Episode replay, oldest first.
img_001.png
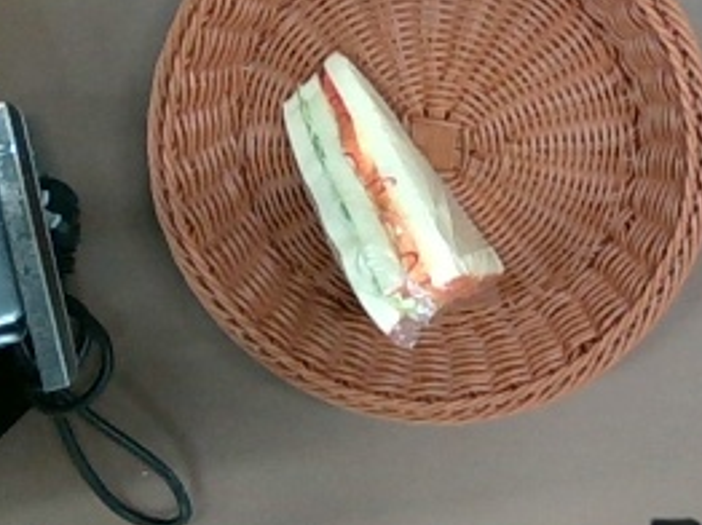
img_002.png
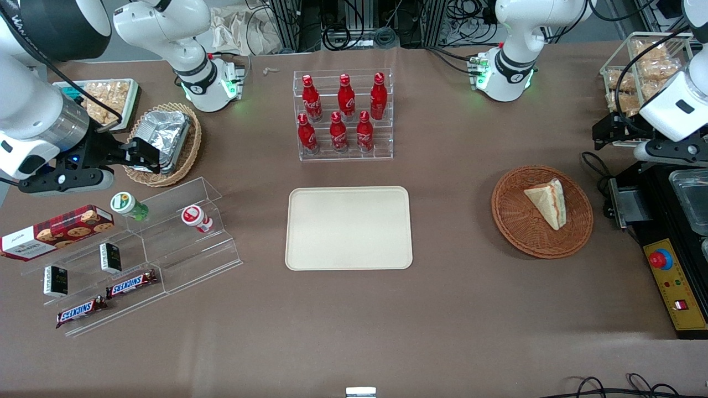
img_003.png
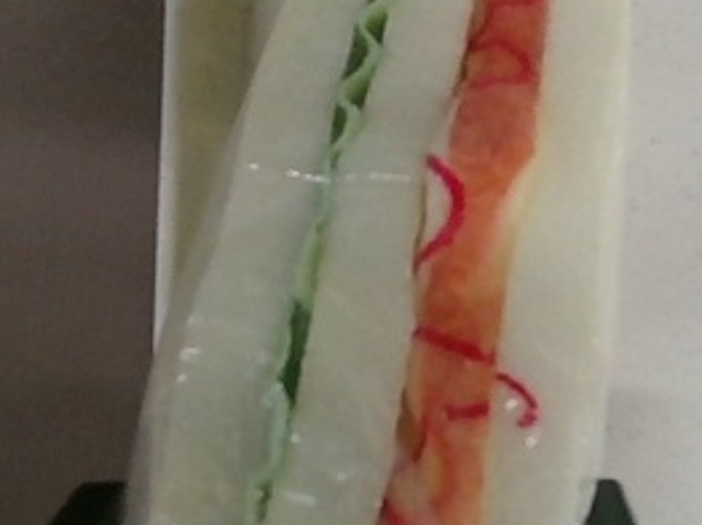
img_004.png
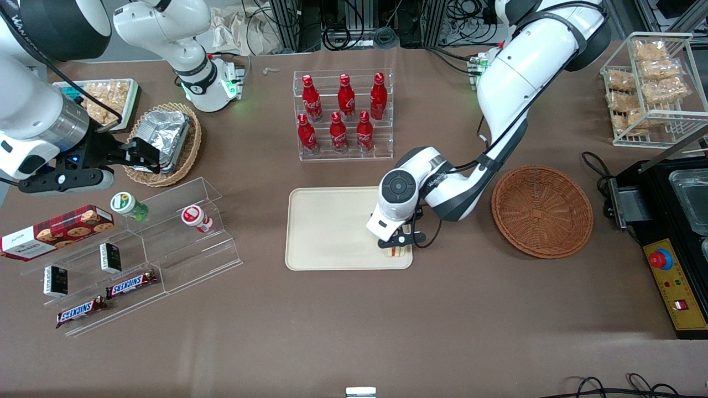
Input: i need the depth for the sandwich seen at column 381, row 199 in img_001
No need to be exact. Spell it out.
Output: Fifty centimetres.
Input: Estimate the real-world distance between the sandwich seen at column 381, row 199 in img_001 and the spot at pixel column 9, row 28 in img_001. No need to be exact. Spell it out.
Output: Twenty-five centimetres.
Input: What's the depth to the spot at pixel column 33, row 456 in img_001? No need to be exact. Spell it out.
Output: Sixty-nine centimetres.
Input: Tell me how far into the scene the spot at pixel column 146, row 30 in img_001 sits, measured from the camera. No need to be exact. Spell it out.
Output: Fifty-nine centimetres.
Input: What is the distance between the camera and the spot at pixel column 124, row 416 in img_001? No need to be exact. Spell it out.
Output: Sixty-seven centimetres.
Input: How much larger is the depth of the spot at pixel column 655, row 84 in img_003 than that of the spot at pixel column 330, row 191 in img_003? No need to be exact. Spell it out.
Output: Four centimetres.
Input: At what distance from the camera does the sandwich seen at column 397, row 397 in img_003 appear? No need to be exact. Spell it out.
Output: Twelve centimetres.
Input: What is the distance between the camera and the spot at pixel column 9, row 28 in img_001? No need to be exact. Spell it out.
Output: Sixty centimetres.
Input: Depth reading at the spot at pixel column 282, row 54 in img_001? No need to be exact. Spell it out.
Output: Fifty-seven centimetres.
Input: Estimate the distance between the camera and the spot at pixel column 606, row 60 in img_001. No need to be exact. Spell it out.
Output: Fifty-four centimetres.
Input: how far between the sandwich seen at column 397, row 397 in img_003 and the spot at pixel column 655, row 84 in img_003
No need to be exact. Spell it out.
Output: Eight centimetres.
